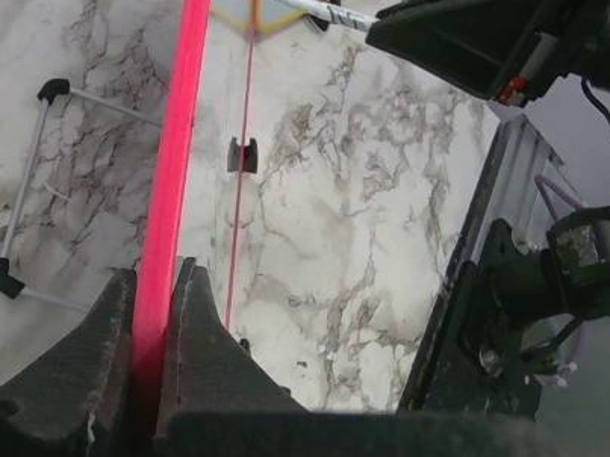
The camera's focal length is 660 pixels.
* **range to the point at column 288, row 12 (mm):** 593
* **range to the point at column 479, row 309 (mm):** 660
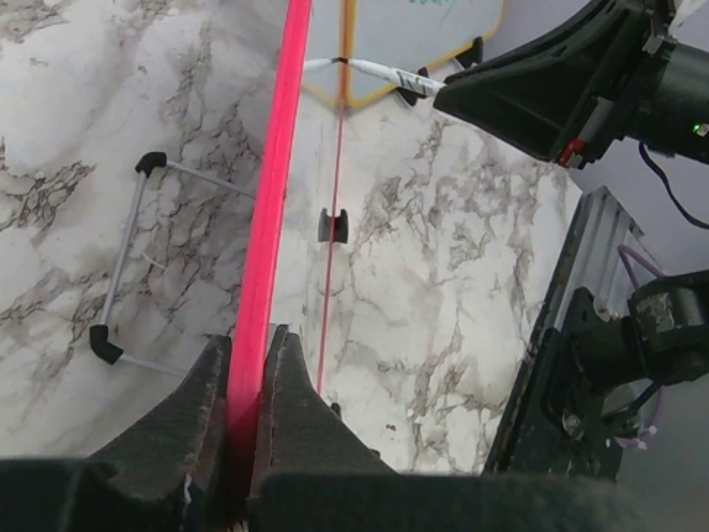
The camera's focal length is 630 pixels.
* **range to the point at column 431, row 233 (mm):** 615
* **range to the point at column 624, row 361 (mm):** 635
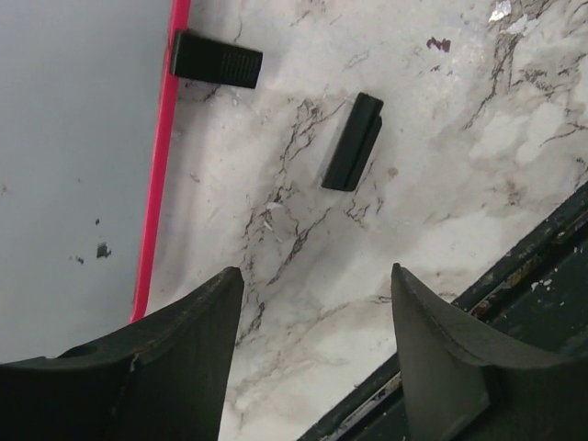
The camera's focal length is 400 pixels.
* **range to the point at column 516, row 40 (mm):** 148
* **range to the point at column 286, row 94 (mm):** 160
